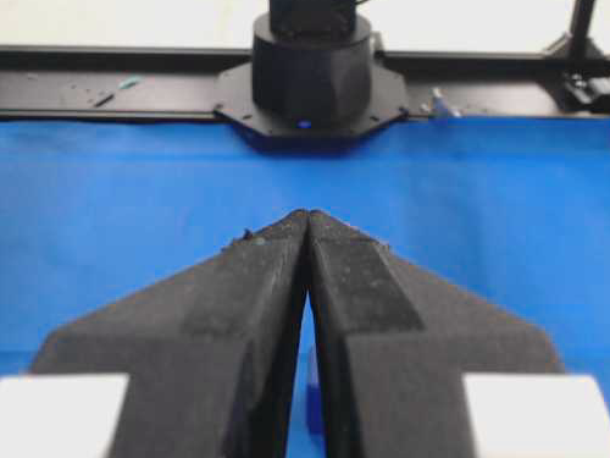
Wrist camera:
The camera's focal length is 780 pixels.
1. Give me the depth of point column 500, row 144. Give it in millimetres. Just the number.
766
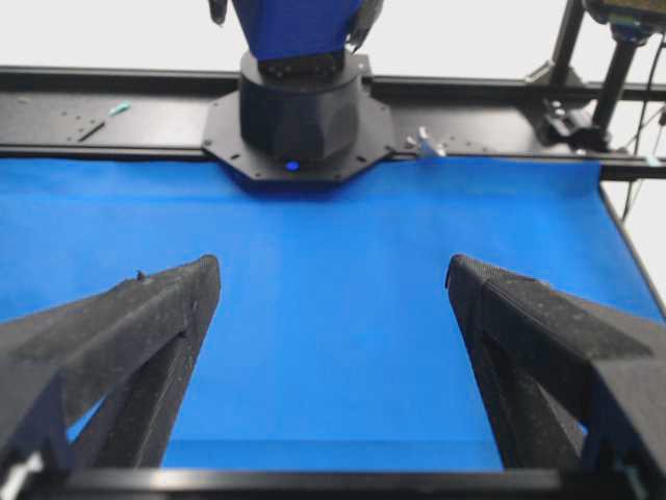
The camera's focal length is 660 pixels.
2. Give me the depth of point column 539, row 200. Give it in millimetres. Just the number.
665
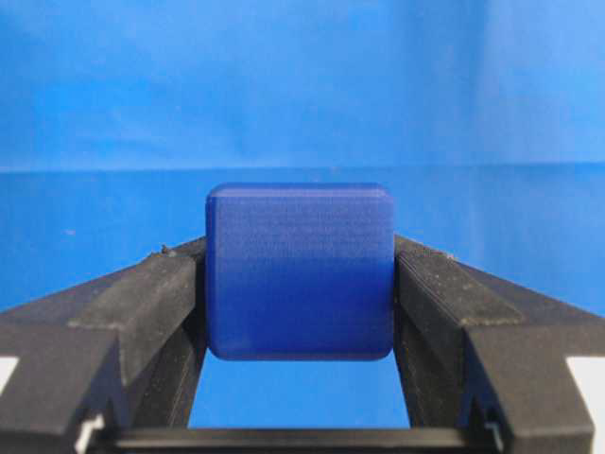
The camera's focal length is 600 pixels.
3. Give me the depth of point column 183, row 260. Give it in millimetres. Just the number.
134
